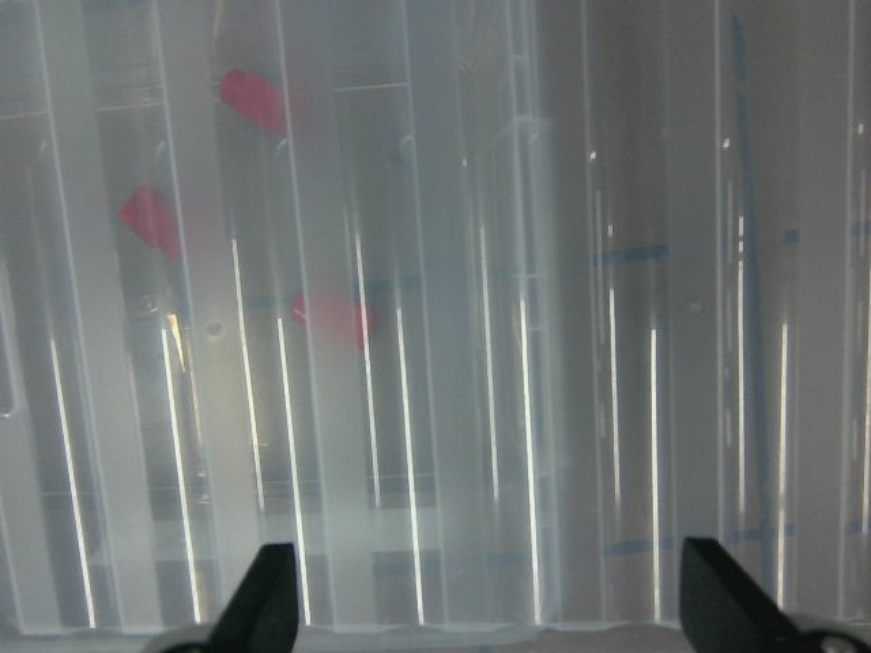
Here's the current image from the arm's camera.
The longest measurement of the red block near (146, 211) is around 1.4 inches.
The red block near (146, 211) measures 0.9 inches across.
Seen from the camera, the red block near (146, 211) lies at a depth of 12.9 inches.
